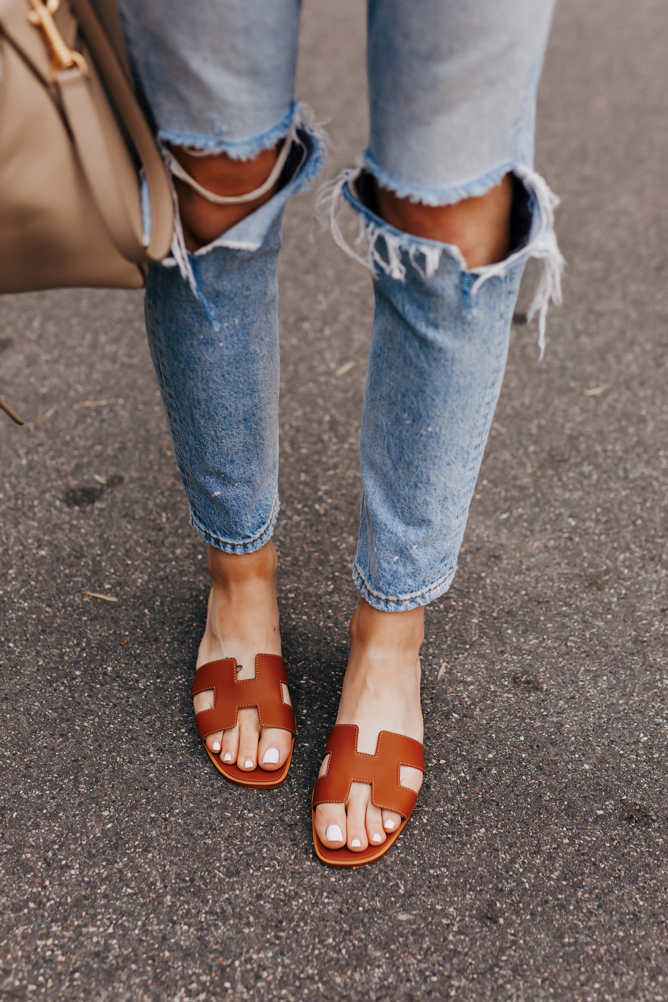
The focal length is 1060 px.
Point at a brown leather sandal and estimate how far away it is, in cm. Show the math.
Pixel: (366, 772)
Edge pixels: (342, 866), (383, 731)
Span in the image = √((383 - 342)² + (866 - 731)²) = 141 px
Actual span ≈ 11.5 cm
Depth = focal length × actual span / span in the image = 1060 × 11.5 / 141 = 86.5 cm
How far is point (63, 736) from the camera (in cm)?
92.0
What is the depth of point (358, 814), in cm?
84.7
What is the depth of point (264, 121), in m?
0.69
